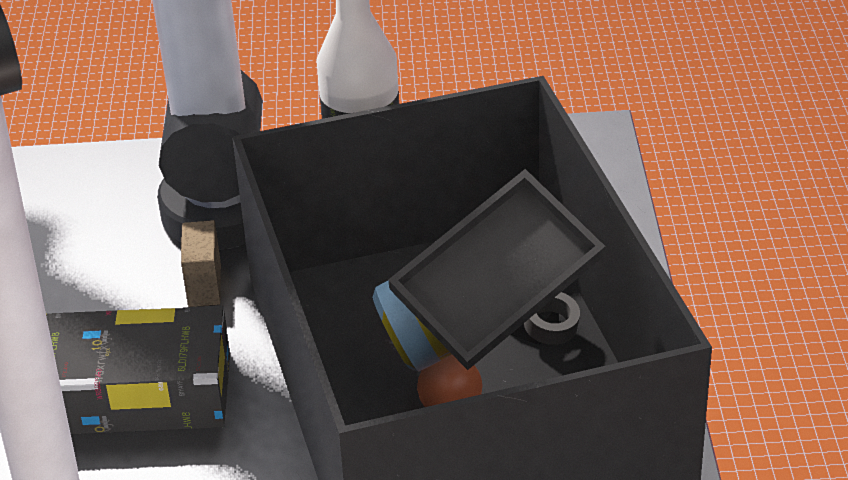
**Question:** Which is at less depth: the ball at pixel (448, 382) or the spot at (827, 215)? Tell me briefly.
**Answer:** That would be the ball at pixel (448, 382).

**Question:** Compared with the spot at (3, 245), is the box at pixel (200, 263) closer to the camera? (yes/no)
**Answer:** no

**Question:** What is the distance between the camera and the spot at (605, 356)? Tell me briefly.
**Answer:** The depth is 1.65 m.

**Question:** Please estimate how far the tray at pixel (496, 268) lies from the box at pixel (200, 263). Tell me briefly.
**Answer:** 0.32 m or so.

**Question:** From the viewpoint of this shot, is the tray at pixel (496, 268) under 0.6 m away? (yes/no)
**Answer:** no

**Question:** Is the spot at (791, 87) in excess of 8 m from the lens? (yes/no)
**Answer:** no

**Question:** Find the depth of the spot at (441, 240). Tell me briefly.
**Answer:** 1.52 m.

**Question:** Depth ordering question: the spot at (735, 103) in front of the spot at (536, 245) relative to the camera? (yes/no)
**Answer:** no

